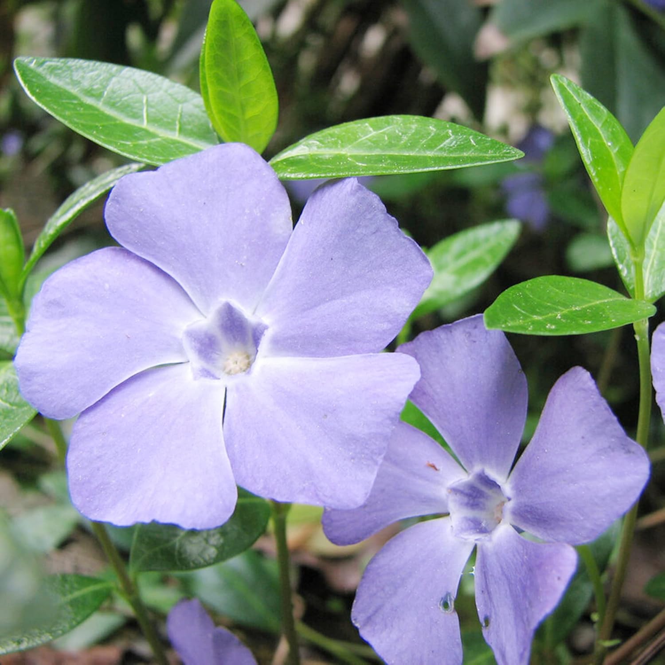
At what distance from the camera does the green leaf at (389, 150) appear? Report lengths in cm. No need to be exact. approximately 9 cm
What's the end-to-end length of the green leaf at (389, 150)? Report lengths in cm. No need to be exact. approximately 2 cm
What's the camera's distance to the purple petal at (316, 425)? Report lengths in cm. No need to be exact. approximately 8 cm
Between the green leaf at (389, 150) and the flower center at (223, 343), what's the distance? Report lengths in cm. No need to be exact. approximately 2 cm
Depth reading at the flower center at (223, 343)? Report lengths in cm. No need to be exact. approximately 10 cm
